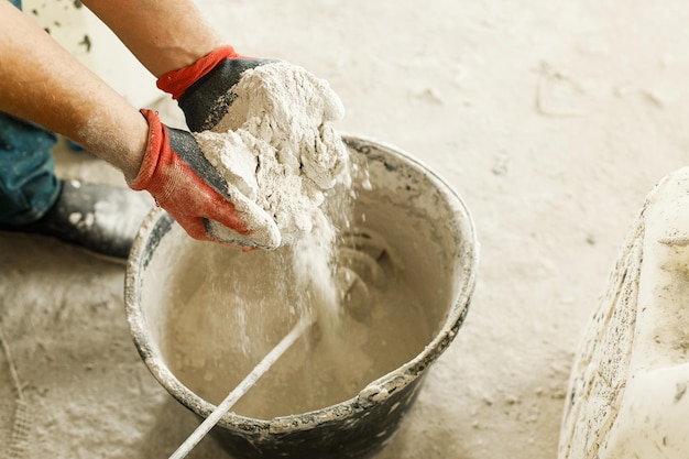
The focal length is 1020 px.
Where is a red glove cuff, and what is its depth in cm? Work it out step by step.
Position in the image: (194, 72)
Edge pixels: (162, 89), (233, 48)
Span in pixels = sqrt((233 - 162)^2 + (89 - 48)^2) = 82 px
True span: about 8.7 cm
Depth = focal length * true span / span in pixels = 1020 * 8.7 / 82 = 108.2 cm
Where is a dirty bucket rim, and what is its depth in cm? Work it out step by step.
Position in the image: (365, 392)
Edge pixels: (144, 362), (474, 276)
Span in pixels = sqrt((474 - 144)^2 + (362 - 276)^2) = 341 px
True span: about 33.6 cm
Depth = focal length * true span / span in pixels = 1020 * 33.6 / 341 = 100.5 cm
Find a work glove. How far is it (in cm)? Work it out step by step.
Position in the image: (199, 190)
Edge pixels: (141, 111), (274, 248)
Span in pixels = sqrt((274 - 141)^2 + (248 - 111)^2) = 191 px
True span: about 18.2 cm
Depth = focal length * true span / span in pixels = 1020 * 18.2 / 191 = 97.2 cm
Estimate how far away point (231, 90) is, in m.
1.06
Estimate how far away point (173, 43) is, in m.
1.07
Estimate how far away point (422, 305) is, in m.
1.27
